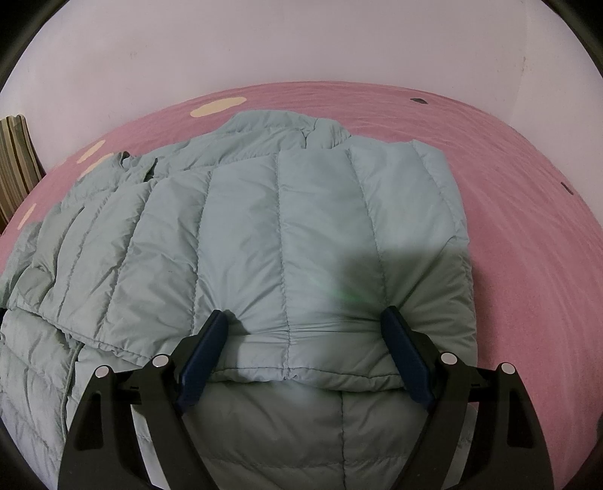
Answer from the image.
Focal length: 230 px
Which is farther away in this picture, the pale teal quilted puffer jacket seen at (286, 226) or pixel (317, 52)?
=> pixel (317, 52)
Judging by depth only, is pixel (103, 251) nearer to the viewer than pixel (271, 100)? (Y/N)
=> Y.
What's the depth of pixel (256, 427) in this frame (mm)?
=> 75
